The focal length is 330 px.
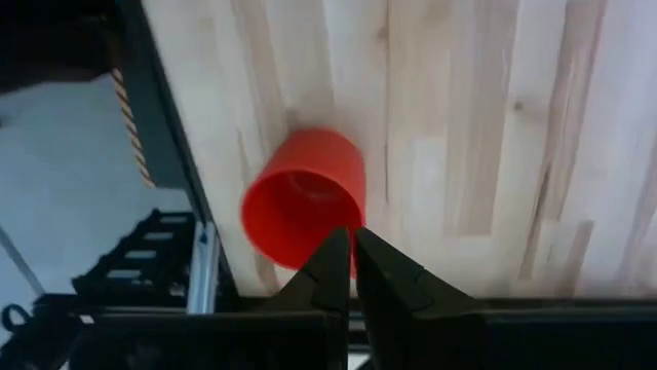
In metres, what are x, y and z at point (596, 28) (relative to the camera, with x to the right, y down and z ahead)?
(0.185, -0.107, 0.227)

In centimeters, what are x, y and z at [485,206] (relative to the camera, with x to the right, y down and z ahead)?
(14.3, 2.0, 30.2)

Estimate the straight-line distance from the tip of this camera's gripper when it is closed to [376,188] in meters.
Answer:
0.20

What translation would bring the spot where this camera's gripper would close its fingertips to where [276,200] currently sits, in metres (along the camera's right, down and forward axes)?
(-0.053, -0.005, 0.171)

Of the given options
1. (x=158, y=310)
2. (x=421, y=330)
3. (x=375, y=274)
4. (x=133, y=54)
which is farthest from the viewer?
(x=158, y=310)

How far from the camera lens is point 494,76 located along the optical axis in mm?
250

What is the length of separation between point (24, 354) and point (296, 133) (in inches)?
15.66

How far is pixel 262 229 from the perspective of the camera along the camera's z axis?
25.1cm

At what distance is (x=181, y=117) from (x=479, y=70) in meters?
0.25

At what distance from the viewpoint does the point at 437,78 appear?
256 mm

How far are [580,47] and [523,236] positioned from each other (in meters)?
0.17

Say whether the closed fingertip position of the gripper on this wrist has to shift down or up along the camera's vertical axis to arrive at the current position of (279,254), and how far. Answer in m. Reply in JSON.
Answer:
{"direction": "down", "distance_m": 0.034}

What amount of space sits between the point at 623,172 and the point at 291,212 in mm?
276

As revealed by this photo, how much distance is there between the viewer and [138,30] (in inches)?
10.54

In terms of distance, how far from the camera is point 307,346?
0.116ft

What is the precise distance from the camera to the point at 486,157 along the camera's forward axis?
0.28 m

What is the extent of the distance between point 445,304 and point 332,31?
234 mm

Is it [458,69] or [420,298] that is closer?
[420,298]

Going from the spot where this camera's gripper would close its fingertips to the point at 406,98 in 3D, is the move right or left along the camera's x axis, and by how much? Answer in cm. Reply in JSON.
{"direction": "right", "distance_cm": 5.2}

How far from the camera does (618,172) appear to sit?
271mm

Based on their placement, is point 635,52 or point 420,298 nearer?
point 420,298

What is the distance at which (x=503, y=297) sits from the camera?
349mm

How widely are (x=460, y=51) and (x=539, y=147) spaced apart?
10.4cm

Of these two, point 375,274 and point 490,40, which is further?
point 490,40

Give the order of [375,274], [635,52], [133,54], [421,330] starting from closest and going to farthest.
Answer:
[421,330] < [375,274] < [635,52] < [133,54]

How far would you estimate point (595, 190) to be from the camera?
0.921 ft

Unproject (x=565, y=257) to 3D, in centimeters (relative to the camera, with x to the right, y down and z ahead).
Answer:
(22.7, 7.0, 31.6)
